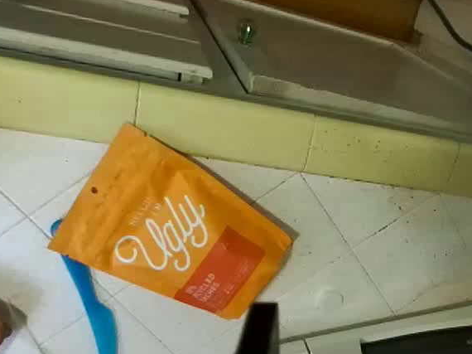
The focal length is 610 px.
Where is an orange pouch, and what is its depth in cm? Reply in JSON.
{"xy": [175, 230], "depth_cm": 52.0}
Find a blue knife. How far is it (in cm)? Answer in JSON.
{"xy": [93, 312], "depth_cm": 59.3}
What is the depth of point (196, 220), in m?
0.524
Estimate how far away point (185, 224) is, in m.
0.521
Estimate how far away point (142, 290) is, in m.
0.601
